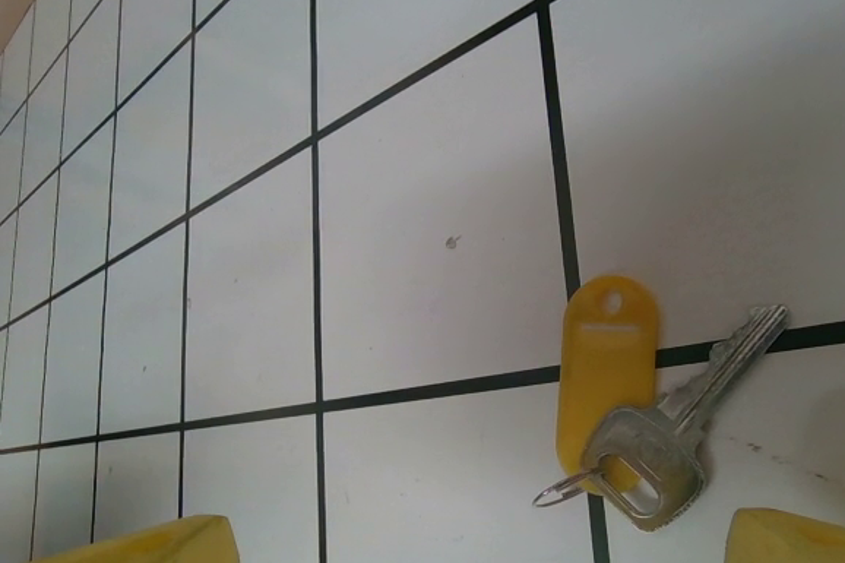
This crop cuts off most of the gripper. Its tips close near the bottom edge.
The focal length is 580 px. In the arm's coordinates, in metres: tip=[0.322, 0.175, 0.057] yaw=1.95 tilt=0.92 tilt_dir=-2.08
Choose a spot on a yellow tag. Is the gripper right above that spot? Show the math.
Yellow tag: pixel (611, 316)
Going straight down, the gripper lands at: (610, 515)
Offset right in the picture ≈ 0.005 m
Offset up in the picture ≈ 0.043 m
Picture right, in the arm's axes = (cos(yaw), sin(yaw)) = (cos(1.95), sin(1.95)) = (-0.370, 0.929)
Picture up, in the arm's axes = (-sin(yaw), cos(yaw)) = (-0.929, -0.370)
Move = offset right × picture right + offset up × picture up = 0.005 × (-0.370, 0.929) + 0.043 × (-0.929, -0.370) = (-0.042, -0.011) m
Target = tip + move = (0.322, 0.175) + (-0.042, -0.011) = (0.280, 0.164) m
Length of the move = √((-0.042)² + (-0.011)²) = 0.043 m
Lined up (within 0.02 m)? 0.043 ≥ 0.02, so no
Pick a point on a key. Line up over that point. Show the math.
Key: pixel (654, 440)
Going straight down, the gripper lands at: (610, 515)
Offset right in the picture ≈ 0.013 m
Offset up in the picture ≈ 0.015 m
Picture right, in the arm's axes = (cos(yaw), sin(yaw)) = (cos(1.95), sin(1.95)) = (-0.370, 0.929)
Picture up, in the arm's axes = (-sin(yaw), cos(yaw)) = (-0.929, -0.370)
Move = offset right × picture right + offset up × picture up = 0.013 × (-0.370, 0.929) + 0.015 × (-0.929, -0.370) = (-0.019, 0.007) m
Target = tip + move = (0.322, 0.175) + (-0.019, 0.007) = (0.303, 0.182) m
Length of the move = √((-0.019)² + 0.007²) = 0.02025 m
Lined up to begin with (within 0.02 m)? 0.02025 ≥ 0.02, so no
